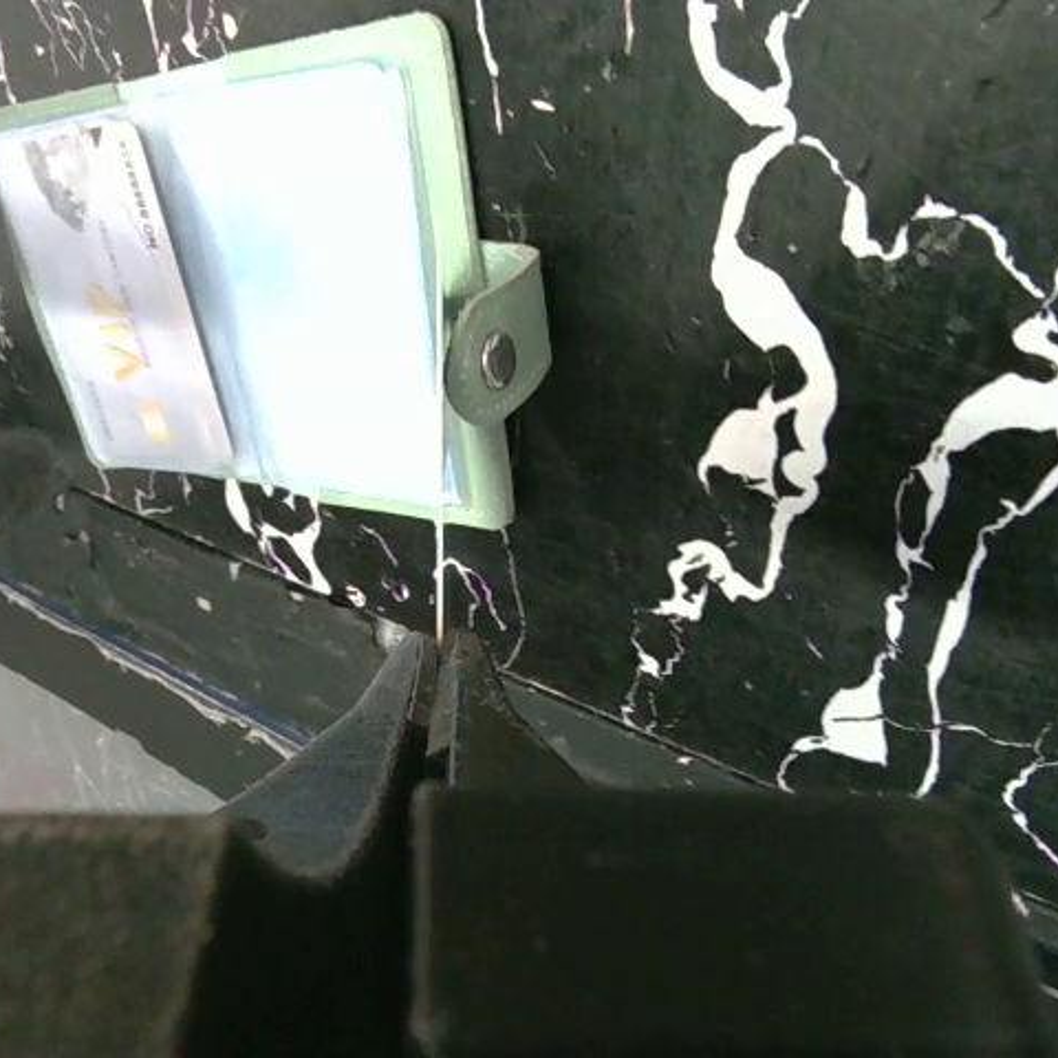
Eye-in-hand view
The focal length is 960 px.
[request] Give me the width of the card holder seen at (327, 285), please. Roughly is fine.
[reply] Around 10 centimeters.
